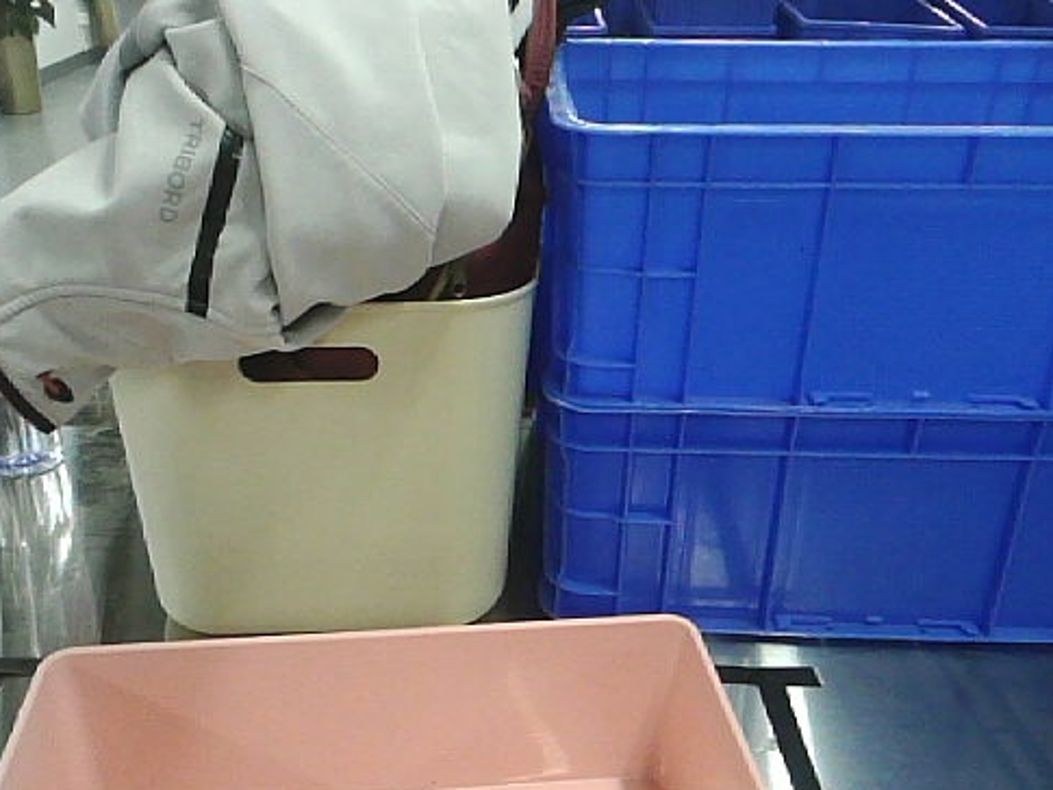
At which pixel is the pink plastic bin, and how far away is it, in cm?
(593, 778), 57.4 cm
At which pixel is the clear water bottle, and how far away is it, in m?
(20, 446), 0.867 m
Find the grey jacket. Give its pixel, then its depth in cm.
(285, 124), 45.9 cm
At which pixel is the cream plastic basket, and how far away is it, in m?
(361, 472), 0.626 m
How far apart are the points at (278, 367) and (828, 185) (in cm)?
31.4
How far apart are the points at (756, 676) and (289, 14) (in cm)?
45.8
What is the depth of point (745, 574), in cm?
67.1
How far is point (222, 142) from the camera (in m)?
0.46
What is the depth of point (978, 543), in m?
0.66
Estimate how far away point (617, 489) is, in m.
0.65
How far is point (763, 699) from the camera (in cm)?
64.2
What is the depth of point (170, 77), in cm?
47.8
